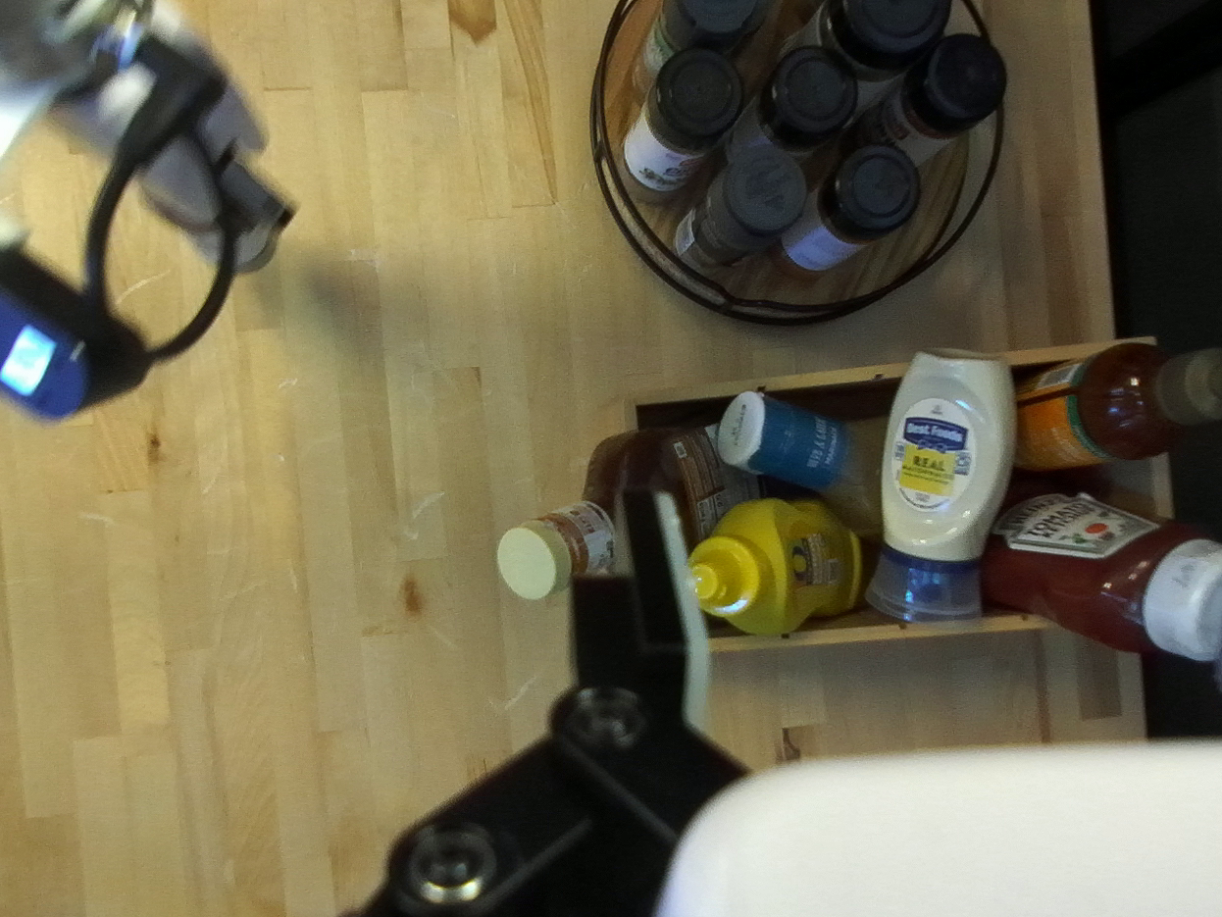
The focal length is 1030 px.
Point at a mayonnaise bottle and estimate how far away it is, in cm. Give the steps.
Position in the image: (951, 413)
Edge pixels: (923, 619), (964, 352)
Size in pixels = √((964 − 923)² + (619 − 352)²) = 270 px
True size ≈ 13.8 cm
Distance = focal length × true size ÷ size in pixels = 1030 × 13.8 ÷ 270 = 52.6 cm
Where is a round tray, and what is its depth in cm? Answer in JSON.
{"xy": [749, 292], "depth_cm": 61.5}
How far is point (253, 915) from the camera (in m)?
0.609
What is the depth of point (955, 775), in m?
0.091
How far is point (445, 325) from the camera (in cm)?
62.1
